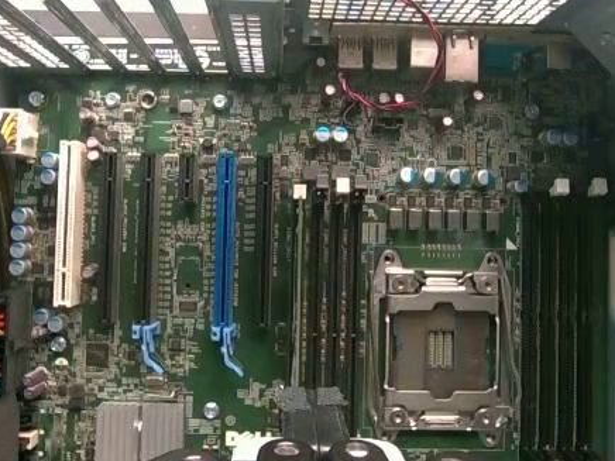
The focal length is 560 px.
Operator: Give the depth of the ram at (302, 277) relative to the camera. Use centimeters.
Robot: About 29.9 centimeters.
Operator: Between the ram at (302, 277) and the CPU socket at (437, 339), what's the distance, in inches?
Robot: About 3.1 inches.
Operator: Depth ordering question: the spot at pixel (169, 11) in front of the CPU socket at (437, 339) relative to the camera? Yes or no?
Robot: Yes.
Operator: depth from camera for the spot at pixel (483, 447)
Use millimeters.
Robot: About 306 millimeters.
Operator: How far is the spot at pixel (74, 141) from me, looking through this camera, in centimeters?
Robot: About 28.0 centimeters.
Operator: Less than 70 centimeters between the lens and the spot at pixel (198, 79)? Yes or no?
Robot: Yes.
